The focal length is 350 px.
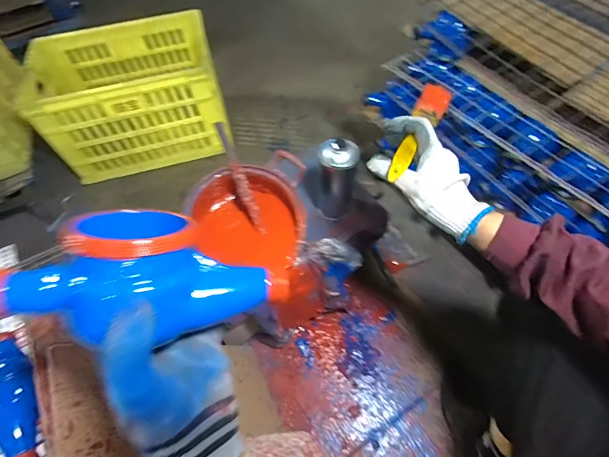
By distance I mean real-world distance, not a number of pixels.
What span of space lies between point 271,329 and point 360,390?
0.797 ft

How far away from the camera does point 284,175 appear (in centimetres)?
62.6

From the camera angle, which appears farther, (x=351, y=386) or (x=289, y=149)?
(x=289, y=149)

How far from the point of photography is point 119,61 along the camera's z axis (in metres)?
1.196

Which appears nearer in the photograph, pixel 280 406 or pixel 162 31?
pixel 280 406

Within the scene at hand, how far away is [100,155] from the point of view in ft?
3.603

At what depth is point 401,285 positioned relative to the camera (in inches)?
35.28

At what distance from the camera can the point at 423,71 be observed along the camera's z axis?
74.2 centimetres

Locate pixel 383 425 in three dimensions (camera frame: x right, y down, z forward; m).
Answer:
(0.164, 0.407, 0.727)

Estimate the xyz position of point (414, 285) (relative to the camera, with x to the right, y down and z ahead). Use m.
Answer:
(0.280, 0.144, 0.893)

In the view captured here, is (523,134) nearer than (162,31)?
Yes

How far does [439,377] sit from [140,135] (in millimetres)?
1052

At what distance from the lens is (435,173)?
0.412 meters

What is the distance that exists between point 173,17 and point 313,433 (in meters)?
1.246

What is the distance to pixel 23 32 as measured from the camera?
143.0 centimetres

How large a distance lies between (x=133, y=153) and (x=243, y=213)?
26.32 inches

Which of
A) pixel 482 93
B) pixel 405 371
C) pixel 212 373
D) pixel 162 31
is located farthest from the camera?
pixel 162 31

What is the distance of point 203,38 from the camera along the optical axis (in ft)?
3.735

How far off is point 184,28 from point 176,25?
34mm

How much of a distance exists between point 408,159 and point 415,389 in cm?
56.6

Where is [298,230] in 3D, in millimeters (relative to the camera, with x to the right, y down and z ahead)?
(-11, 4, 613)

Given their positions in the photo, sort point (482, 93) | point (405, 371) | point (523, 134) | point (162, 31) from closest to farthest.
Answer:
point (523, 134) < point (482, 93) < point (405, 371) < point (162, 31)

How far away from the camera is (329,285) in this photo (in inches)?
27.21
